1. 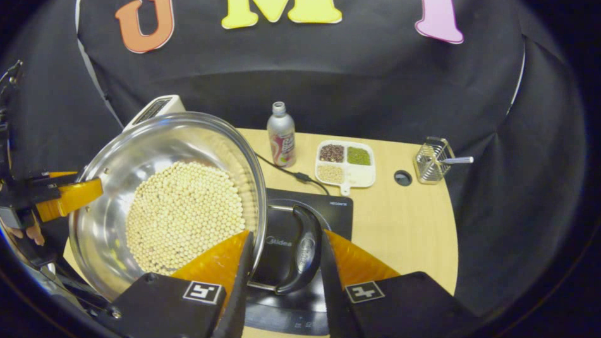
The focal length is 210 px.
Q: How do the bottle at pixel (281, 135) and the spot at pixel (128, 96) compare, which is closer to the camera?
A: the bottle at pixel (281, 135)
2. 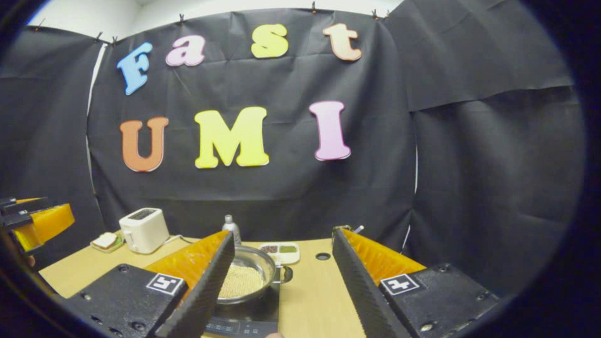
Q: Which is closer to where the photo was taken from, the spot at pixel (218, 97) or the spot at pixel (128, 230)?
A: the spot at pixel (128, 230)
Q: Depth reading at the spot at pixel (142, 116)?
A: 828 millimetres
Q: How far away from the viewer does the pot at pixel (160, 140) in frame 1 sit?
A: 205 millimetres
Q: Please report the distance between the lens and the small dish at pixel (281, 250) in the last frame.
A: 698 millimetres
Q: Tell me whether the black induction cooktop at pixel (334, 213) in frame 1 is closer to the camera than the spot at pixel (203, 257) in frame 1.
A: nope
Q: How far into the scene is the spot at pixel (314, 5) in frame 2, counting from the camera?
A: 901 millimetres
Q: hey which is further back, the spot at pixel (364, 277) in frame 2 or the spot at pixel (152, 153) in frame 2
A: the spot at pixel (152, 153) in frame 2
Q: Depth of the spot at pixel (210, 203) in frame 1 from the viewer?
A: 200 millimetres
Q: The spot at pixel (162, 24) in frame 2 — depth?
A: 810 millimetres
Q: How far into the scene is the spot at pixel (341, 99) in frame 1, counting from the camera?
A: 610 millimetres
